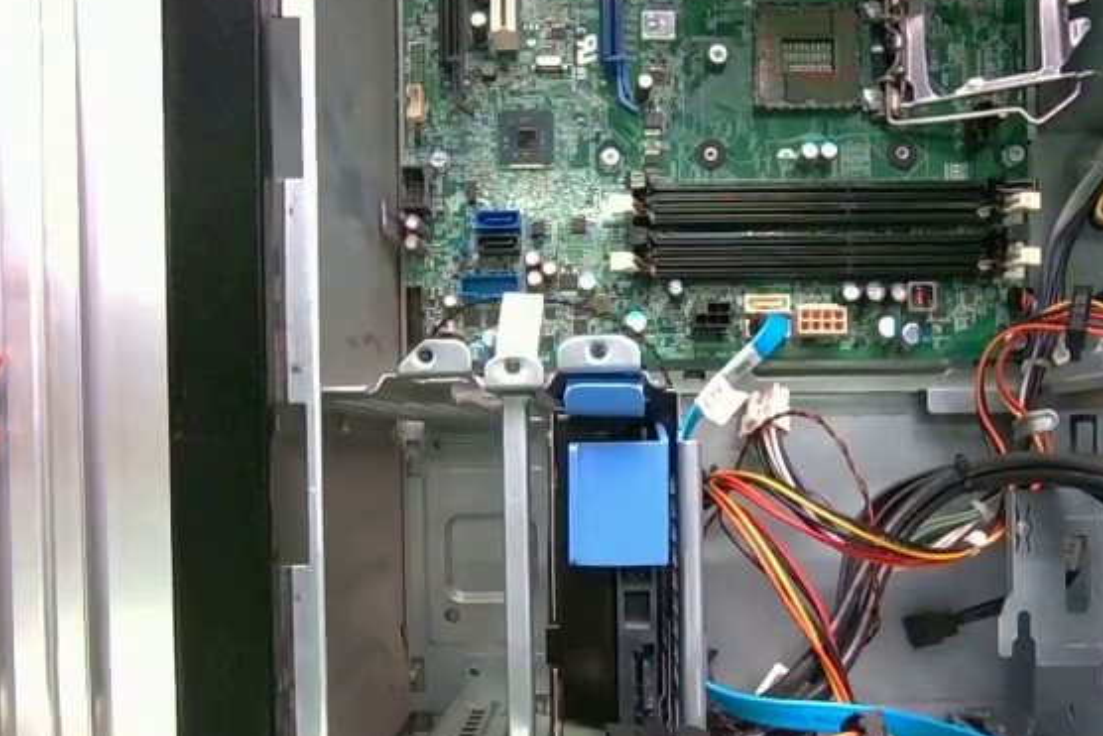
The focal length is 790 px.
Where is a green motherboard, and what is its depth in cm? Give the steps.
Pixel: (542, 123)
Edge pixels: (405, 167), (1026, 167)
Apparent span = 1026 - 405 = 621 px
Real span ≈ 24.2 cm
Depth = focal length * real span / apparent span = 790 * 24.2 / 621 = 30.8 cm
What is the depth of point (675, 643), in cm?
17.8
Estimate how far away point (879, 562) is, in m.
0.25
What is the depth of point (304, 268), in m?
0.16
